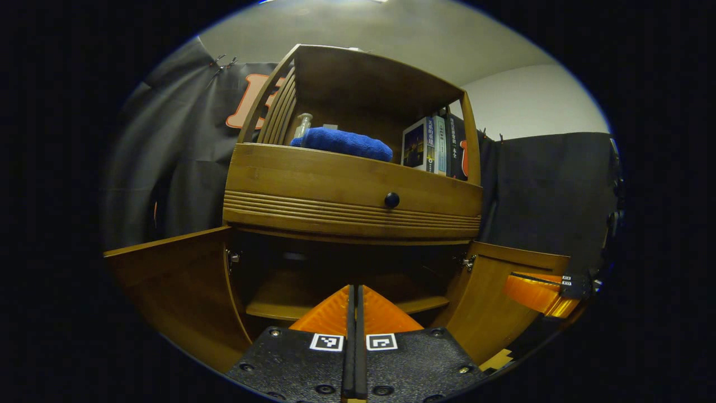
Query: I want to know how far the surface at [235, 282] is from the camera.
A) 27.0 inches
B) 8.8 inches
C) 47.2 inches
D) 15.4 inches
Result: B
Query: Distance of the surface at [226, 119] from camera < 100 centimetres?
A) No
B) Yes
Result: B
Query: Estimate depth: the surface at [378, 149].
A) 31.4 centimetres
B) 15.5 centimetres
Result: A
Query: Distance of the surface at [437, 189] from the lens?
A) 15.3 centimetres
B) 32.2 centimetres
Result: B
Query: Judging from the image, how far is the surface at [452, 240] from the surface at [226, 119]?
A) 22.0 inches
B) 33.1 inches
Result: B
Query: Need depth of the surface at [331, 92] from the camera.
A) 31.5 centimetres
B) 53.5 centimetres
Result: B
